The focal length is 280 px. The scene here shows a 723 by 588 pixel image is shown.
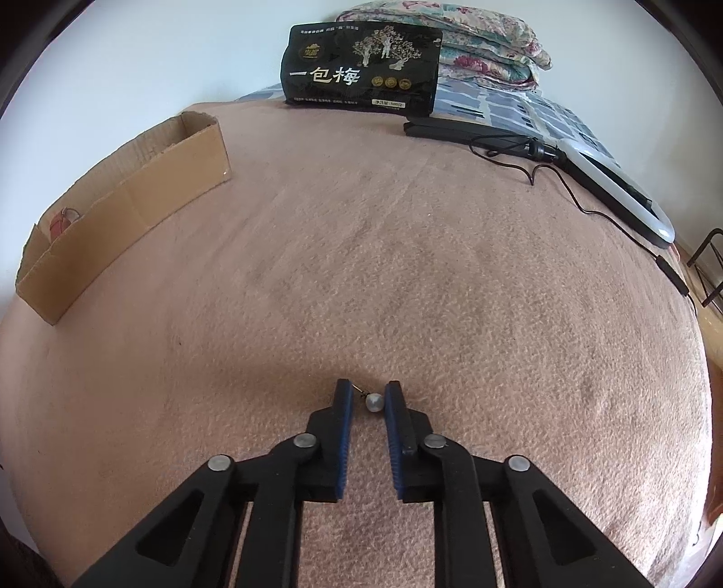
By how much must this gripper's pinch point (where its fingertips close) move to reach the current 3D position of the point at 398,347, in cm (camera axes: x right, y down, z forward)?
(1.7, -2.0, 0.8)

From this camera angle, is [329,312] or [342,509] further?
[329,312]

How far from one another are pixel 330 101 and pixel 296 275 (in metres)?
0.334

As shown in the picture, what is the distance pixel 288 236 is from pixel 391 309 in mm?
89

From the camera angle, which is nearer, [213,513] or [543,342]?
[213,513]

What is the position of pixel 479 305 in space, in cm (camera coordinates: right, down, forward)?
(6.7, -0.5, 15.2)

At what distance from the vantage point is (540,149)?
26.4 centimetres

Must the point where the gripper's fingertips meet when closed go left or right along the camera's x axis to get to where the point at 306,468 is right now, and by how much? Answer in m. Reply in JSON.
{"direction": "left", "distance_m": 0.017}

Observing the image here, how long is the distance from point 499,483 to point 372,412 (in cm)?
6.8

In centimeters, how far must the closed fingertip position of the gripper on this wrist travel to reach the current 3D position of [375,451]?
3.0

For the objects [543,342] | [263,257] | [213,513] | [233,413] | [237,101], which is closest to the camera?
[213,513]

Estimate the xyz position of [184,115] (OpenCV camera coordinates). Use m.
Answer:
(-0.232, -0.259, 0.234)

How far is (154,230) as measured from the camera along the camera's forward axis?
0.195m

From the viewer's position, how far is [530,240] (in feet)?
0.609

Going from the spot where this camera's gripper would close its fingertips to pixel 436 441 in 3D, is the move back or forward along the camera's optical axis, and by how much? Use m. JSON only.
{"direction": "back", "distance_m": 0.053}

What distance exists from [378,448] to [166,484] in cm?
11.1

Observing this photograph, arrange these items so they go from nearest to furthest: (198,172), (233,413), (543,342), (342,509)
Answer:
(342,509), (233,413), (543,342), (198,172)

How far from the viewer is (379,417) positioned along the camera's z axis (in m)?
0.119

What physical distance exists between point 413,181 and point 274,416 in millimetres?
211

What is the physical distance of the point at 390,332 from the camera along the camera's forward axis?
142 millimetres

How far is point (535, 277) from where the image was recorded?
16.4 cm

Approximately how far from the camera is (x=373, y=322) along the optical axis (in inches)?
5.72

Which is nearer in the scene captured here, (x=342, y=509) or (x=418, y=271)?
(x=342, y=509)

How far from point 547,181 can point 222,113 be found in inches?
21.10

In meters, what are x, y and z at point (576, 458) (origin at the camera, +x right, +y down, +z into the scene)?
(0.114, 0.077, 0.101)

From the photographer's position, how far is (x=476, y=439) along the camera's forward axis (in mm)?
112

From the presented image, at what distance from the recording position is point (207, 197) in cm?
21.5
